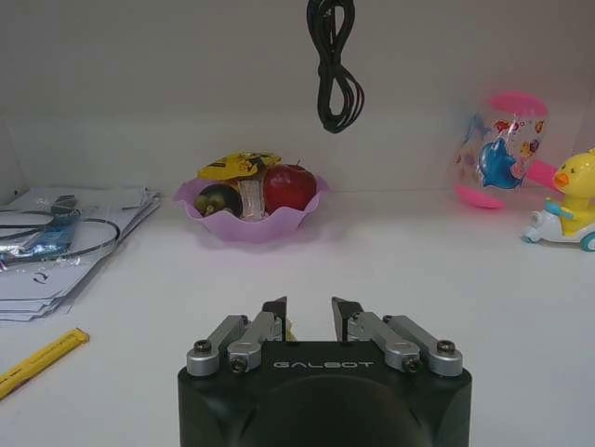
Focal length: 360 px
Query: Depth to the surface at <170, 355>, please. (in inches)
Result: 12.6 in
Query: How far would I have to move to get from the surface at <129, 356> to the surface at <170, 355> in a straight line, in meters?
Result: 0.036 m
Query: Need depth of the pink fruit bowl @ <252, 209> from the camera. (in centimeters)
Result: 52.6 cm
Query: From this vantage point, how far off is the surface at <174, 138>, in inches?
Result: 23.9 in
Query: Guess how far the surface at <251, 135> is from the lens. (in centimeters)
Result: 60.7 cm
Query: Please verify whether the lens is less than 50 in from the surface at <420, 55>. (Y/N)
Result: Y
